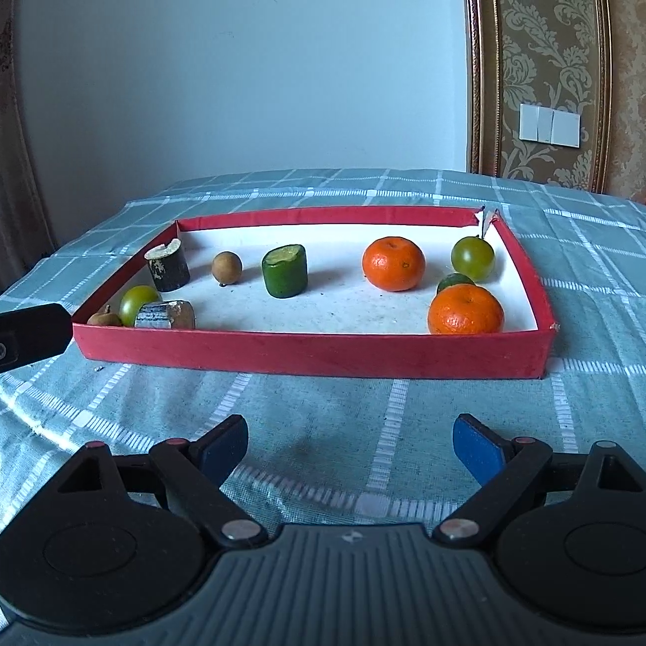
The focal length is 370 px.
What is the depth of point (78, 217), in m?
0.869
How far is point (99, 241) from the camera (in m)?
0.448
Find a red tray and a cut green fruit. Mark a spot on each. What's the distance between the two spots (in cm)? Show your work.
Red tray: at (334, 234), depth: about 34.1 cm
Cut green fruit: at (284, 268), depth: about 25.6 cm
Gap in the image plane: about 5.6 cm
Depth gap = 34.1 - 25.6 = 8.5 cm
Straight-line distance = sqrt(gap in the image plane^2 + depth gap^2) = sqrt(5.6^2 + 8.5^2) = 10.2 cm
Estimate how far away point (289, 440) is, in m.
0.173
